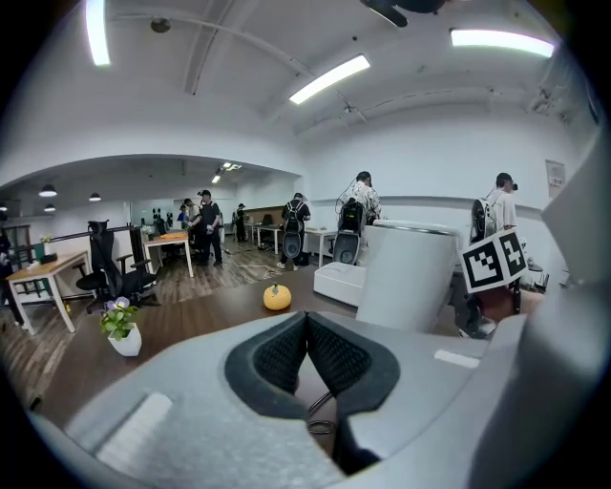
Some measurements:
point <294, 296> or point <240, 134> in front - Point <294, 296>
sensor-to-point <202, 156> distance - 6.2 feet
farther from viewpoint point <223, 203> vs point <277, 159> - Point <223, 203>
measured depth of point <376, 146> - 7.1 feet
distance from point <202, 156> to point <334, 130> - 8.8 feet
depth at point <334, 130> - 8.8 feet
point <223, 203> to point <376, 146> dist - 18.6 feet
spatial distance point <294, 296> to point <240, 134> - 10.0 feet
